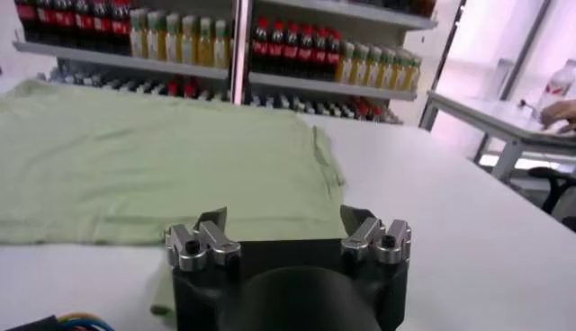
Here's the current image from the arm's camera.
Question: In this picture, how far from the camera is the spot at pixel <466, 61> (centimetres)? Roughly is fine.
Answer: 219

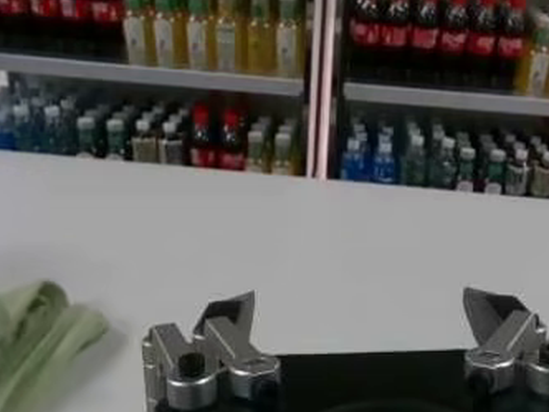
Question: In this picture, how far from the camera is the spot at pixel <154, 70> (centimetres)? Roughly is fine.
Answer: 137

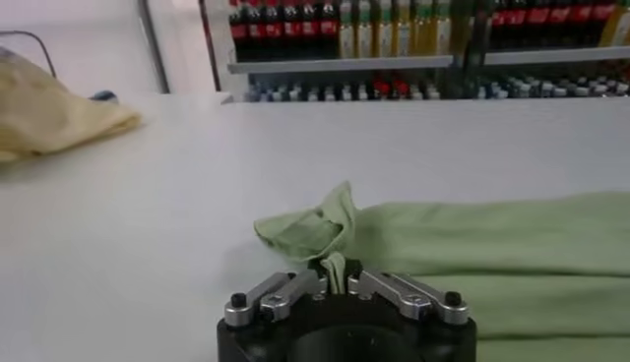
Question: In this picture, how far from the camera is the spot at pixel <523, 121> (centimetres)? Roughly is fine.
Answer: 45

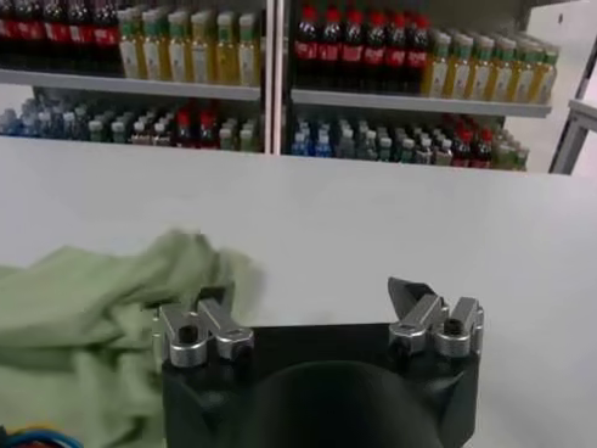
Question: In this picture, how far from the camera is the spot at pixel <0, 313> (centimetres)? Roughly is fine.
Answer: 26

